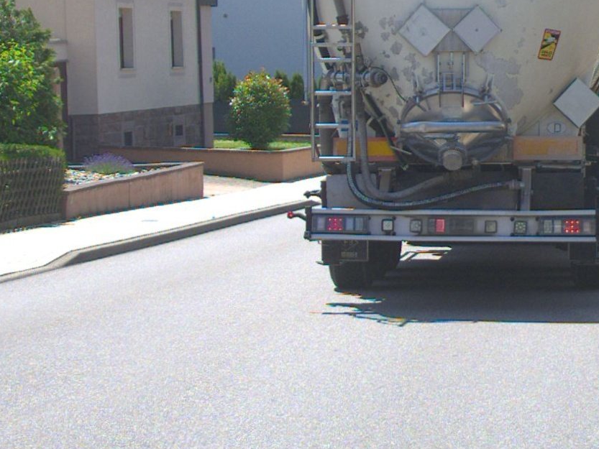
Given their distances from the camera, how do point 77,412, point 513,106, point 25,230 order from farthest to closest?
point 25,230 → point 513,106 → point 77,412

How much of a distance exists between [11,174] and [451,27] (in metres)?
12.9

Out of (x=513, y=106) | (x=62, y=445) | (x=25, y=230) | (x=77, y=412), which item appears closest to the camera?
(x=62, y=445)

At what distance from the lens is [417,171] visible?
64.4 feet

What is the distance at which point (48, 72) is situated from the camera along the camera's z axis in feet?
110

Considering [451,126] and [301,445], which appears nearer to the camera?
[301,445]

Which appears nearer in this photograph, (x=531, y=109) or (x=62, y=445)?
(x=62, y=445)

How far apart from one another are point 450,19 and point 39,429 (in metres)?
7.38

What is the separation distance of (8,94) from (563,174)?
1461 cm

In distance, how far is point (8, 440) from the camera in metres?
12.0

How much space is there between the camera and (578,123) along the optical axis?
64.5 feet

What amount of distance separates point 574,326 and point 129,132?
33.5 m

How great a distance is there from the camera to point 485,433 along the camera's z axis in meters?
12.1

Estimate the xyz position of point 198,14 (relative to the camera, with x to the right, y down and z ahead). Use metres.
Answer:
(-2.37, -4.87, 57.62)

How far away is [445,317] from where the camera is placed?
19.2 meters

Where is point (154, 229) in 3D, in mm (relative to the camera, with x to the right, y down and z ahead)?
(-1842, 63, 31440)

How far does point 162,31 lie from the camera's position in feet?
177

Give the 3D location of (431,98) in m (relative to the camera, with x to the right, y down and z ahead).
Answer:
(1.02, -0.97, 19.09)

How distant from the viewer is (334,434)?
1217cm

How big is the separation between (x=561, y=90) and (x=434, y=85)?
1067mm

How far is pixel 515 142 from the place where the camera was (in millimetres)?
19093

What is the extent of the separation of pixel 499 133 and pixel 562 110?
3.40 feet

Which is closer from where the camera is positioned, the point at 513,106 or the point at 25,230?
the point at 513,106
